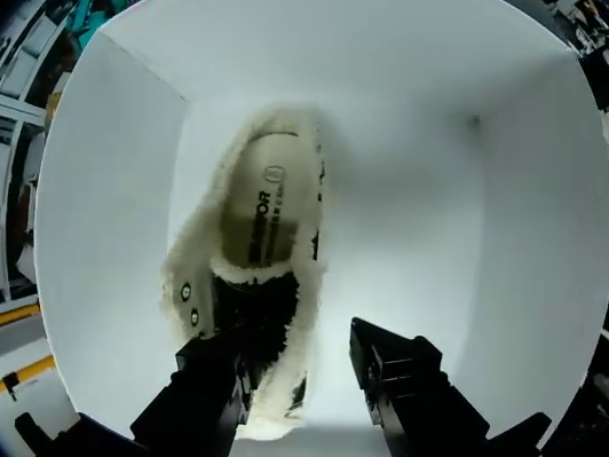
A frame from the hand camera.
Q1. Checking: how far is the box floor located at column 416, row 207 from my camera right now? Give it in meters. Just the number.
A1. 0.184

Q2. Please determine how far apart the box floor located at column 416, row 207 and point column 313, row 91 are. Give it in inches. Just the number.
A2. 5.1

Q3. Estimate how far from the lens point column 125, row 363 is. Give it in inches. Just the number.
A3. 5.5

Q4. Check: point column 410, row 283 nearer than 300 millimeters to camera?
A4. Yes.

